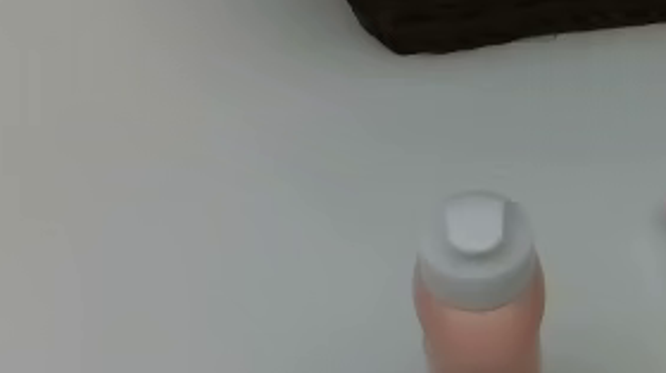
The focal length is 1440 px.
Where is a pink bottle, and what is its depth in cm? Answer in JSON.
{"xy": [476, 262], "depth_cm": 34.6}
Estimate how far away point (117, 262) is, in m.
0.496
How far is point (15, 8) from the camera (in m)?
0.571
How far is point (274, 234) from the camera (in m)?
0.503
